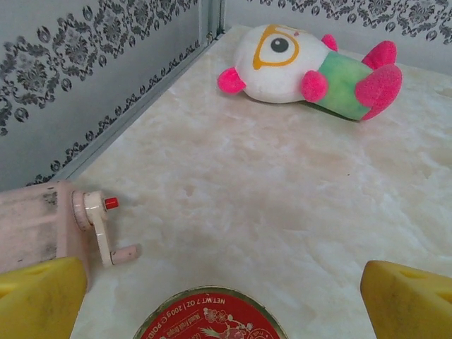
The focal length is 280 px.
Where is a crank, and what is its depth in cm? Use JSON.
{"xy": [42, 226], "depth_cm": 18.3}
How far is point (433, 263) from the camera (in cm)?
23.5
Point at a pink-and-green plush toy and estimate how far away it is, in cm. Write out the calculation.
Pixel: (311, 67)
Endpoints: (235, 60), (401, 84)
Span in the image = √((401 - 235)² + (84 - 60)²) = 168 px
Physical span ≈ 18.0 cm
Depth = focal length · physical span / span in the image = 280 · 18.0 / 168 = 30.0 cm
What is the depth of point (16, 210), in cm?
18.8
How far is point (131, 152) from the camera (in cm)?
30.3
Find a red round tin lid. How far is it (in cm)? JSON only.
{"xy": [210, 318], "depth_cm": 16.7}
